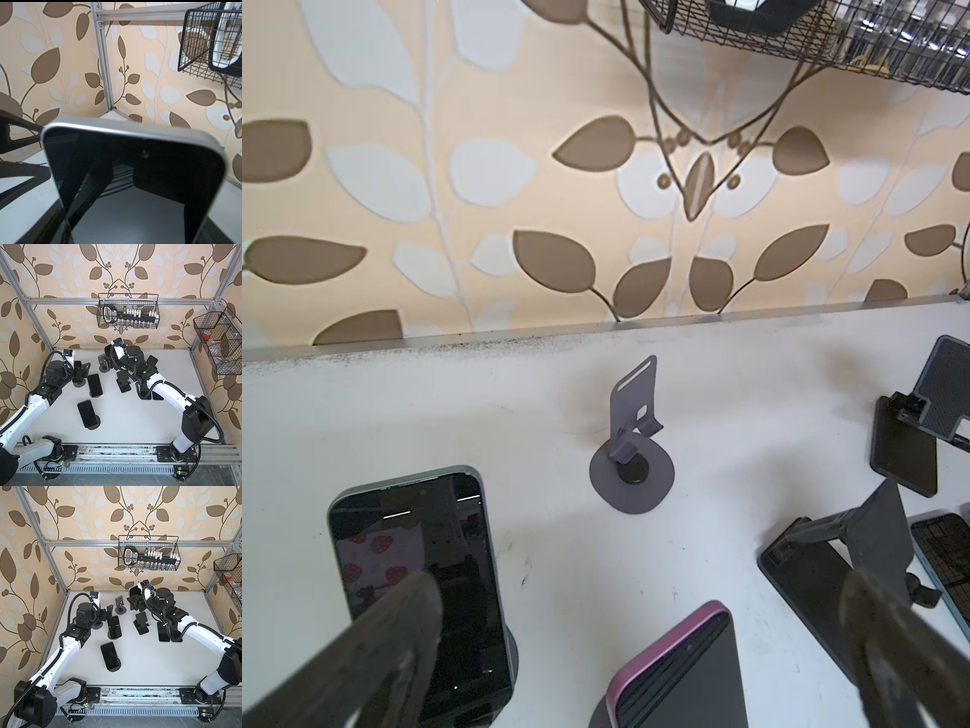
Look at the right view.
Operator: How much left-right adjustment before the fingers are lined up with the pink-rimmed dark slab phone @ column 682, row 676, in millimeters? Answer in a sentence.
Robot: The lateral shift required before the jaws line up with the pink-rimmed dark slab phone @ column 682, row 676 is 20 mm right.
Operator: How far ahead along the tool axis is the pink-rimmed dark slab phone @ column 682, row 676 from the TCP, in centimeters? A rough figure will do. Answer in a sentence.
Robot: To be level with the pink-rimmed dark slab phone @ column 682, row 676, the gripper must still advance 5 cm.
